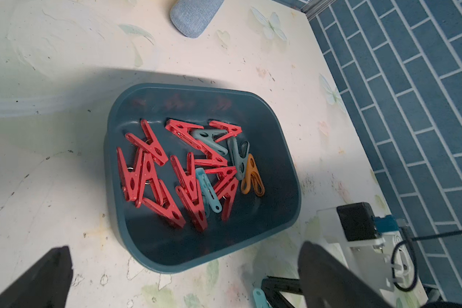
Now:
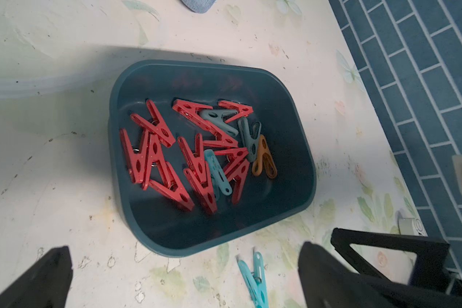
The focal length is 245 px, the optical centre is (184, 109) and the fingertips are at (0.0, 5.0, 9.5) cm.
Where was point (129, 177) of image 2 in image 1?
[123, 194]
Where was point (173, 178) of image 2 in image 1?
[165, 196]
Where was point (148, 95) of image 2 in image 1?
[142, 115]
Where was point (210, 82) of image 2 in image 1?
[202, 104]
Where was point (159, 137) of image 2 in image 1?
[152, 155]
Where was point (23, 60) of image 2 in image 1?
[23, 81]
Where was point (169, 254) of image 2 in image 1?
[161, 270]
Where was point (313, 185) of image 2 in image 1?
[299, 203]
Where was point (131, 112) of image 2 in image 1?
[126, 132]
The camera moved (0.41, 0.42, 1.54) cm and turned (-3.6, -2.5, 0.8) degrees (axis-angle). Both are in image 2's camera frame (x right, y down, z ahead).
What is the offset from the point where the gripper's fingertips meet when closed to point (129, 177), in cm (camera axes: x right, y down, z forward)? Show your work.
In image 1: (123, 194)
Lens distortion: small
Corrected for the turn = (123, 194) rotated by (3.6, 2.5, -0.8) degrees = (136, 177)
Parallax in x = 136 − 129 = 7 px, too small to triangulate
Estimated depth ≈ 25.4 cm
Right of the camera ≈ -5.8 cm
Down from the camera ≈ 6.6 cm
Offset = (right, down, depth) − fingertips = (-5.8, 6.6, 25.4) − (0.0, 5.0, 9.5) = (-5.8, 1.6, 15.9) cm
Between the fingers? no
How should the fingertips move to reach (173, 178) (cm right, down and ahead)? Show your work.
In image 1: (165, 196)
Lens distortion: small
Corrected for the turn = (165, 196) rotated by (3.6, 2.5, -0.8) degrees = (177, 179)
Parallax in x = 177 − 173 = 4 px, too small to triangulate
Estimated depth ≈ 26.9 cm
Right of the camera ≈ -1.3 cm
Down from the camera ≈ 7.2 cm
Offset = (right, down, depth) − fingertips = (-1.3, 7.2, 26.9) − (0.0, 5.0, 9.5) = (-1.3, 2.2, 17.4) cm
Between the fingers? no
